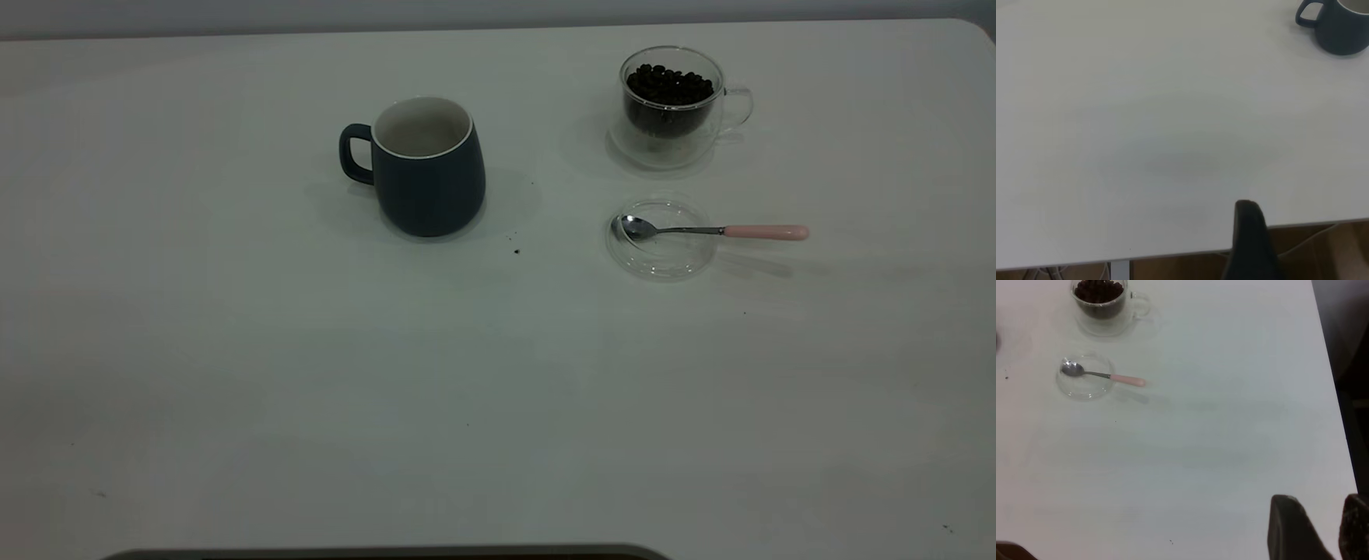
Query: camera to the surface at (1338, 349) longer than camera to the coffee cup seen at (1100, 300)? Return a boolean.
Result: True
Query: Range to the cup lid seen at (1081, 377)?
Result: The depth is 0.555 m.
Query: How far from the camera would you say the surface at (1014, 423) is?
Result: 0.511 m, roughly.
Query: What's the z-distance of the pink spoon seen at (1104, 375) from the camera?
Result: Maybe 0.558 m.
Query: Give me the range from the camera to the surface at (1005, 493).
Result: Maybe 0.463 m.
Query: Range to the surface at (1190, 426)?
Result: Roughly 0.524 m from the viewpoint.
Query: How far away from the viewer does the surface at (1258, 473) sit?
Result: Depth: 0.494 m.
